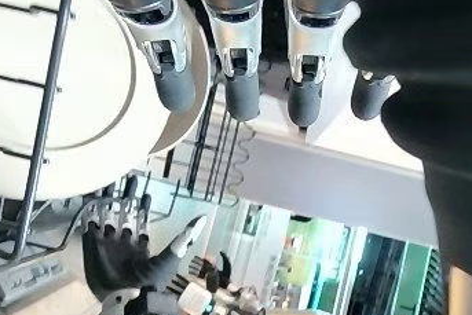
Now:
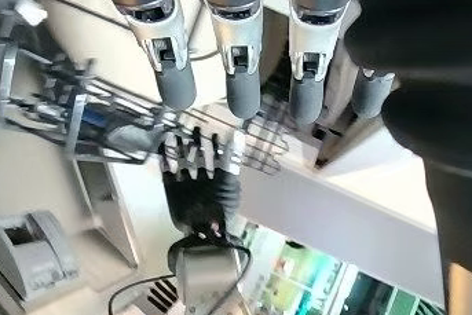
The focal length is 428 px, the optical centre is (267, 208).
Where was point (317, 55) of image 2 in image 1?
on the gripper
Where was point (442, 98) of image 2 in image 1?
on the gripper
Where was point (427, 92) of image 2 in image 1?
on the gripper
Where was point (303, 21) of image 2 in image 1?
on the gripper
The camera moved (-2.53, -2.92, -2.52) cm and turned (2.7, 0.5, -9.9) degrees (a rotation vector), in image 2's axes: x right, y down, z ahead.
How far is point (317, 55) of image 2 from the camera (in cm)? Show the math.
Same point in image 1: it moves with the camera, so can't triangulate
Depth by eye ≈ 16.2 cm
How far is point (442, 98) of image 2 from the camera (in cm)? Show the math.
Same point in image 1: it moves with the camera, so can't triangulate
Depth by eye ≈ 6.2 cm
